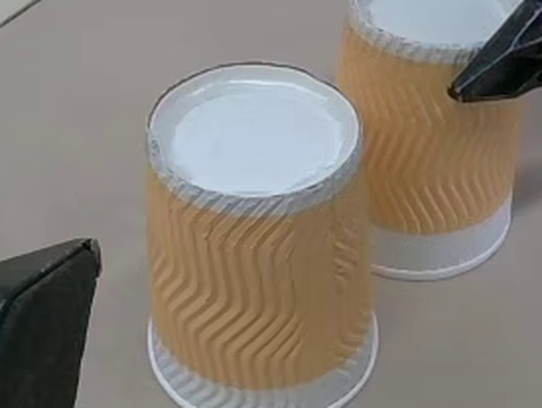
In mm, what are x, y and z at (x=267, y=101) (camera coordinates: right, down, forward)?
(-1, -25, 197)

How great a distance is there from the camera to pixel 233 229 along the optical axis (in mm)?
181

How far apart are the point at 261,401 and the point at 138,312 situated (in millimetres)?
55

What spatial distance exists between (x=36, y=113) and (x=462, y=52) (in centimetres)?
18.5

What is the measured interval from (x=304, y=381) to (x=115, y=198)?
10.9cm

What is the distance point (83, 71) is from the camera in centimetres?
34.1

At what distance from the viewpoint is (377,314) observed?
24.5 cm

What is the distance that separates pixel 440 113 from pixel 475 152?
0.063ft

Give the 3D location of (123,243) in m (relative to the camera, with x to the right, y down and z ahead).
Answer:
(-0.050, 0.014, 0.269)

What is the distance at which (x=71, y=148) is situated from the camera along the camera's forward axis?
1.003ft

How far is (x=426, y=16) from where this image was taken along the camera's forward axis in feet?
0.721

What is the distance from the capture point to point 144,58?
347 mm

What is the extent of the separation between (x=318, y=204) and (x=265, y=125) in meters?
0.025

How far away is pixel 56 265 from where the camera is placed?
0.089m

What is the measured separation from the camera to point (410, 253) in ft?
0.820

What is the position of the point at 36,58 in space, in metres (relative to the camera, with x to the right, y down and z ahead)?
(-0.103, -0.064, 0.349)

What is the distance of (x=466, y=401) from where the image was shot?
223 millimetres

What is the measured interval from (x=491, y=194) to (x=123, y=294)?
12.1 cm
